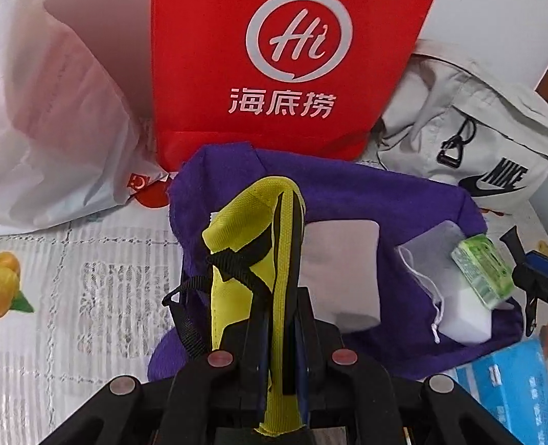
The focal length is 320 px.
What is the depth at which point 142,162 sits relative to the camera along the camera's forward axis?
29.0 cm

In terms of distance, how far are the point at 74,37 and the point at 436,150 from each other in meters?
0.36

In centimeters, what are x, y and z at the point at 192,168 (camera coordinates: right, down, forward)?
(-7.1, -4.6, 26.5)

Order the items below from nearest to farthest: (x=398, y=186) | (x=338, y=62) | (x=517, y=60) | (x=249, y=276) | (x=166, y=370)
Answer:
(x=249, y=276) < (x=166, y=370) < (x=338, y=62) < (x=398, y=186) < (x=517, y=60)

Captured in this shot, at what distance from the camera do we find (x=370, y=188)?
12.95 inches

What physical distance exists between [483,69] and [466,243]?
0.18m

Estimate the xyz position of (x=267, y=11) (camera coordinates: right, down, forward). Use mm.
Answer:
(-5, -151, 188)

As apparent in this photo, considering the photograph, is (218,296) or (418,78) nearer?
(218,296)

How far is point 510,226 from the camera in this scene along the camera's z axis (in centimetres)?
39.9

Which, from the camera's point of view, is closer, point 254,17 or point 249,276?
point 249,276

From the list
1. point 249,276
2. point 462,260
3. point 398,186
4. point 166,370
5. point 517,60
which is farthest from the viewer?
point 517,60

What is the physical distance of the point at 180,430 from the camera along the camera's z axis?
0.05 meters

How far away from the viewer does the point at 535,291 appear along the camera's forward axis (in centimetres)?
15.8

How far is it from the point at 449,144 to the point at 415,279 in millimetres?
160

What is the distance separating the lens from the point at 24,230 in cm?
20.9

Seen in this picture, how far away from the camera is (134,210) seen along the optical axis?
0.894ft

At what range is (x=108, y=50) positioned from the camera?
0.874 ft

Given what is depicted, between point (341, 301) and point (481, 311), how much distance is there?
16.4 centimetres

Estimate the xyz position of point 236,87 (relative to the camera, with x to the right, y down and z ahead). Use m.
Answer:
(-0.031, -0.112, 0.241)

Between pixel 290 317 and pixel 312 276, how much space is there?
10.9 cm

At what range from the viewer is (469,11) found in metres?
0.31

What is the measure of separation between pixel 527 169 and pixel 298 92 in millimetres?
348

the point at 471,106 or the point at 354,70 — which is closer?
the point at 354,70
